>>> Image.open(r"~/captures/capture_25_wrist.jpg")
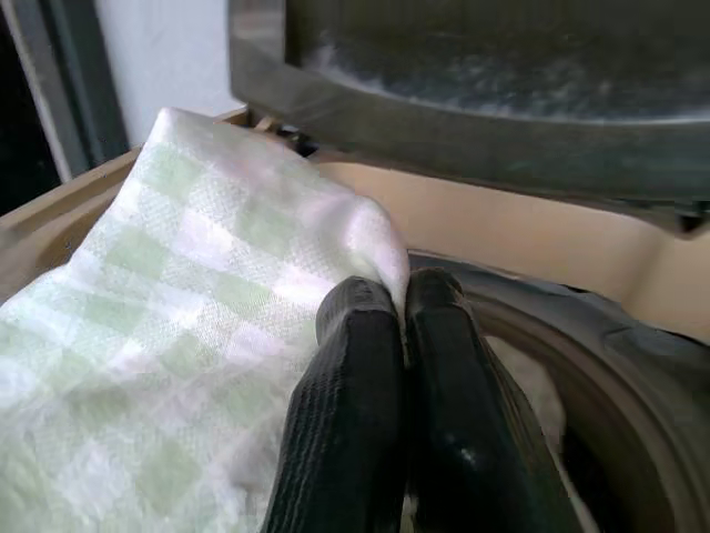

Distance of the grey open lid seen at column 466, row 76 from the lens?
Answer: Around 0.300 meters.
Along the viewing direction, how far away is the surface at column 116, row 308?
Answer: Around 0.113 meters.
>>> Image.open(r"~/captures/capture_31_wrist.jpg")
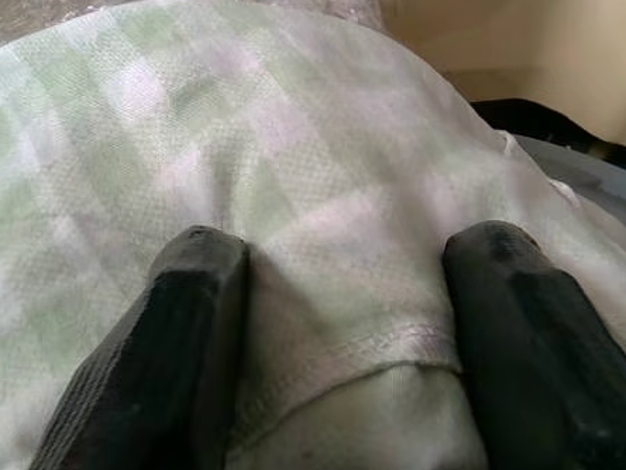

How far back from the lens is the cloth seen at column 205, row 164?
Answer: 0.106 meters, roughly.
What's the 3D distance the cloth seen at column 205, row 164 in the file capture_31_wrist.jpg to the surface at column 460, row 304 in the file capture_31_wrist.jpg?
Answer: Around 0.052 meters.
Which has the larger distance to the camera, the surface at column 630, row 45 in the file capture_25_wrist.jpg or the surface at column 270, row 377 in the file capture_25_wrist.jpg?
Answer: That's the surface at column 630, row 45 in the file capture_25_wrist.jpg.
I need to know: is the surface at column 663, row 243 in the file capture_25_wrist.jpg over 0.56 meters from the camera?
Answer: nope
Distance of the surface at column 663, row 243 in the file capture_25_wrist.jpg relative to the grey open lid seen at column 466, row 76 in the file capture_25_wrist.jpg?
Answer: Best guess: 0.167 meters.
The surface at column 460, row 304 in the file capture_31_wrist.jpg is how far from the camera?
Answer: Approximately 0.089 meters.
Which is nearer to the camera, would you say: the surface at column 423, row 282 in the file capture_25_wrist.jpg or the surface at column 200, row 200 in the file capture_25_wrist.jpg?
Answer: The surface at column 423, row 282 in the file capture_25_wrist.jpg is closer to the camera.
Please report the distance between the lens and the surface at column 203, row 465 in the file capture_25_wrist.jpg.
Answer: 0.087 meters, roughly.
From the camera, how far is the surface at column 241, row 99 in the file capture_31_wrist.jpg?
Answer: 0.112 meters, roughly.
